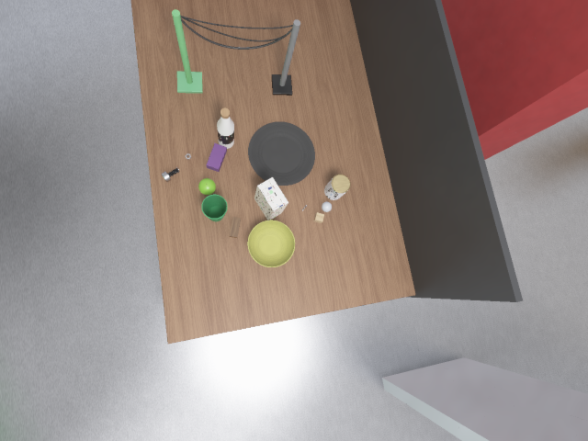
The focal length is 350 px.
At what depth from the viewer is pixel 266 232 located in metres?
1.308

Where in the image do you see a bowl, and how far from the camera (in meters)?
[271, 243], 1.305 meters

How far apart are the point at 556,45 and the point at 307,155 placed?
0.932 m

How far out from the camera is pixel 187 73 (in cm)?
129.6

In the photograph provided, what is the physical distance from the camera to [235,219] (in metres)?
1.282

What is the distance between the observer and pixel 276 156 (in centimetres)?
137.5

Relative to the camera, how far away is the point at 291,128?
139.8 centimetres

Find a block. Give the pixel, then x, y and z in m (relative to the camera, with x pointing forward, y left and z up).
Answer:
(216, 157), at (1.301, 0.290, 0.235)

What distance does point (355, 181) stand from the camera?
1418 mm

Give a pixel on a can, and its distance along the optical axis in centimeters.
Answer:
(337, 186), 128.1 centimeters

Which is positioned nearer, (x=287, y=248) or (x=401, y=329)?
(x=287, y=248)

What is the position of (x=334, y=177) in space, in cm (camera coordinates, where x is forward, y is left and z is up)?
(128.6, -15.1, 15.8)

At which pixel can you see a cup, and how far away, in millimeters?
(214, 208), 1294 millimeters

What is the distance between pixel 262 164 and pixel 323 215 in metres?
0.309

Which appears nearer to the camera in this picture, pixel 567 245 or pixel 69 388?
pixel 69 388

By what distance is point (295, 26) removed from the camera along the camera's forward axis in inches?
43.35

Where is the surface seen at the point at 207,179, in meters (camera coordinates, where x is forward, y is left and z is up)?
(1.263, 0.315, 0.148)

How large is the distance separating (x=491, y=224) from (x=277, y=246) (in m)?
0.705

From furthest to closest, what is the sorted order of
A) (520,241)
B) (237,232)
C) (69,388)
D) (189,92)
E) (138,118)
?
(520,241) → (138,118) → (69,388) → (189,92) → (237,232)

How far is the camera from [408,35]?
118.4cm

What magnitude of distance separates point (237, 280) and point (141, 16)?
3.676 feet
